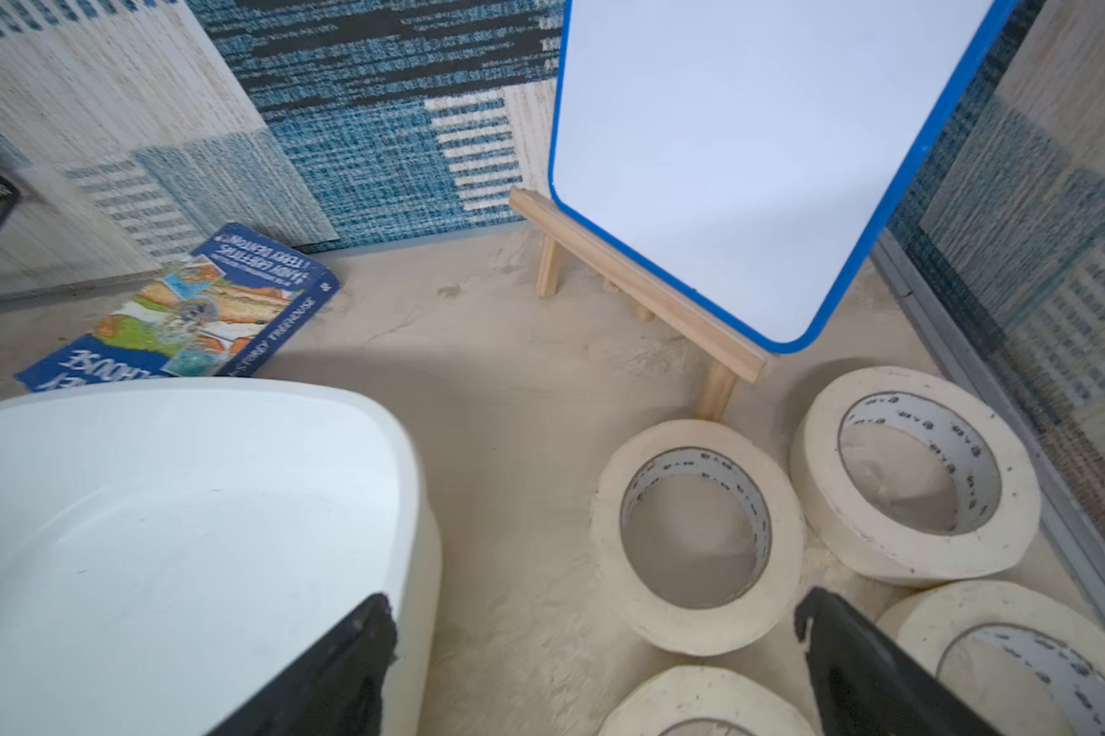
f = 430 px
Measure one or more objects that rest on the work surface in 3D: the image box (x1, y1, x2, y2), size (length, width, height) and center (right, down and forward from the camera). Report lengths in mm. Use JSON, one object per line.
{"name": "masking tape roll", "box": [790, 367, 1040, 587], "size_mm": [119, 111, 37], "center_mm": [201, 60, 230]}
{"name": "wooden easel", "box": [509, 188, 770, 421], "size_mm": [206, 45, 90], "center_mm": [42, -26, 295]}
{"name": "masking tape roll", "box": [591, 420, 803, 655], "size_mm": [111, 111, 37], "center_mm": [80, 89, 237]}

